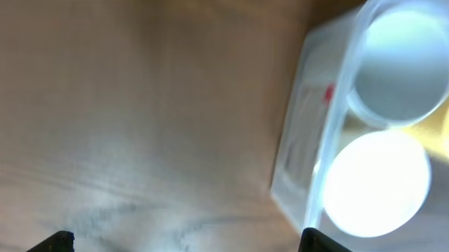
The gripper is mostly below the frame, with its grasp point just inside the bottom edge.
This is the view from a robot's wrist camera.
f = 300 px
(1) Which direction, up or down in its own view, must the hand go to point right at the white cup at 411,52?
Solution: Camera frame says up.
(2) Looking at the fingertips, which is closer: the container at 423,250 or the yellow cup at 443,132?
Solution: My pick is the yellow cup.
(3) The white cup at 411,52 — how far ahead of the fingertips along the approach axis? Roughly is fine.
Solution: 161 mm.
(4) what's the side-to-side gap from the fingers to the white cup at 411,52
Roughly is fine.
Solution: My estimate is 175 mm right.
